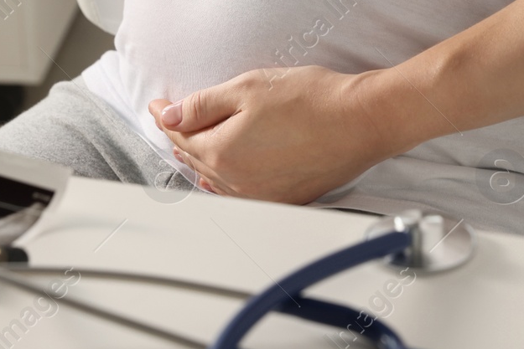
Using depth, how far is the stethoscope chest piece seen at column 428, row 239 from pixel column 236, row 17, in centimeters? Leave out the unit.
Answer:
37
Which is the far one, the stethoscope chest piece or pixel column 121, row 130?
Answer:
pixel column 121, row 130
pixel column 215, row 289 vs pixel column 101, row 100, which is further away
Answer:
pixel column 101, row 100
From the camera, how far is pixel column 236, row 17, in centimeters? Leave out the unit.
Answer:
130
So how far is pixel column 215, row 289 from pixel column 101, row 100, in centimeters? Leave out the unit.
Answer:
48
